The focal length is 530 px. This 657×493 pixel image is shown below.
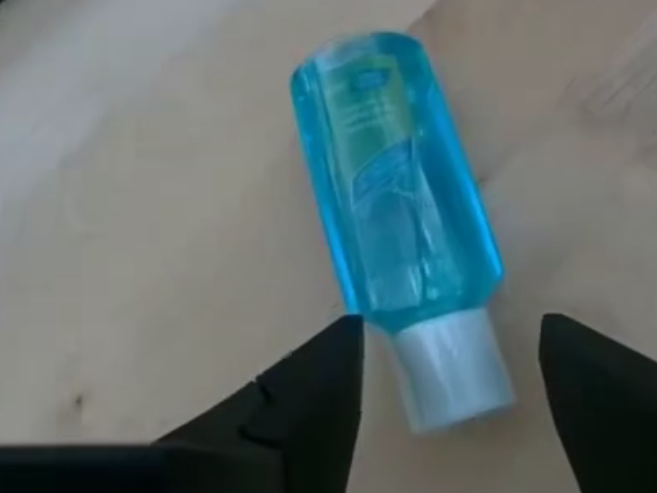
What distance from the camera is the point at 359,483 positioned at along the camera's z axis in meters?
0.116

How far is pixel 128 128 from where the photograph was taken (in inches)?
6.21

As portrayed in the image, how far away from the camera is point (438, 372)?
0.099 metres

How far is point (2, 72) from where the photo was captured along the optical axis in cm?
17.6

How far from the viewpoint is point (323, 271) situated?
0.430ft

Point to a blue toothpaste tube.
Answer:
[397, 185]

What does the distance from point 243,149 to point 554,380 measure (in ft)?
0.319

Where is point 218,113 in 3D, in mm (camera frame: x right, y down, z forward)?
(-30, -37, 151)

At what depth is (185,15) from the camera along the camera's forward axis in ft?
0.536

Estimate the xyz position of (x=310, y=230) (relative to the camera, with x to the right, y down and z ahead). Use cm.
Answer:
(-0.4, -0.4, 13.5)

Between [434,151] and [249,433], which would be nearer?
[249,433]

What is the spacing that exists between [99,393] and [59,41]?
0.354 ft

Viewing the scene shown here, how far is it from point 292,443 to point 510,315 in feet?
0.231

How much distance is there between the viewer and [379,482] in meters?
0.115

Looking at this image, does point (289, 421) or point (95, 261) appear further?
point (95, 261)

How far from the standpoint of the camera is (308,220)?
0.136 m

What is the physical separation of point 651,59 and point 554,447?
0.317 feet

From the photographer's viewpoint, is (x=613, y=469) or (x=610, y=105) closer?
(x=613, y=469)
